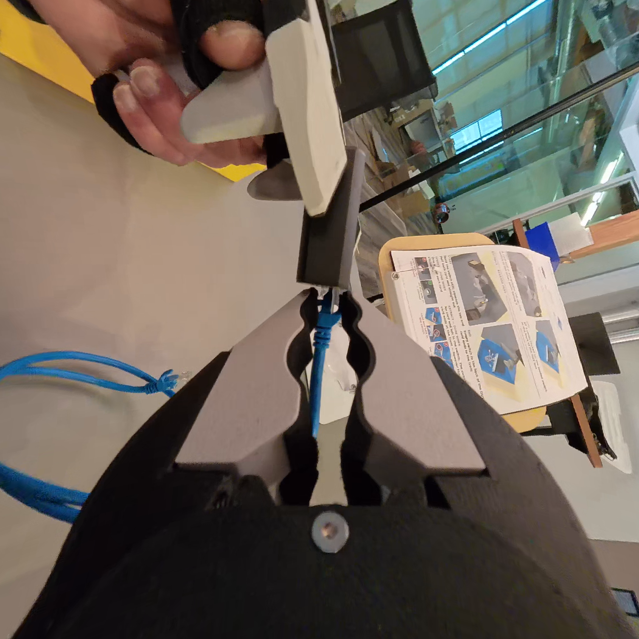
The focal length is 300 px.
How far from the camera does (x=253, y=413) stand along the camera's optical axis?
74 millimetres

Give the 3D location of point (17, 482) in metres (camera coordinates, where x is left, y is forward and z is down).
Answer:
(0.145, 0.150, 0.079)

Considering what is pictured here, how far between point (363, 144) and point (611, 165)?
303.0cm

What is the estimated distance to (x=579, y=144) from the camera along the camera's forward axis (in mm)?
4131

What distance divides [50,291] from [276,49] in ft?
0.90

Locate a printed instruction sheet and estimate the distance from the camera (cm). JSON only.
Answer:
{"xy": [487, 329], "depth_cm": 49.4}

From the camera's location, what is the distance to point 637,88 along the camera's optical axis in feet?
8.78

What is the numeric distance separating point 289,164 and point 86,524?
0.17 meters

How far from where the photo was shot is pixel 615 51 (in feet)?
9.84

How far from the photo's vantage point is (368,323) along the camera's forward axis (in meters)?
0.11

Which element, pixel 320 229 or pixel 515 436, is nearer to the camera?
pixel 515 436

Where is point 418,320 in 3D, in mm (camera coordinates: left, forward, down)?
(-157, 472, 3)

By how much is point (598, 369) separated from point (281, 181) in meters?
1.99

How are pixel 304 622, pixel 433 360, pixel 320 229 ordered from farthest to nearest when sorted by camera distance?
1. pixel 320 229
2. pixel 433 360
3. pixel 304 622

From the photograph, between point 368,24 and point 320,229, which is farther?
point 368,24

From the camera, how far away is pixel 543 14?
4529 millimetres

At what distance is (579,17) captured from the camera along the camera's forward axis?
392.0 centimetres

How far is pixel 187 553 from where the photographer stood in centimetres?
4.7
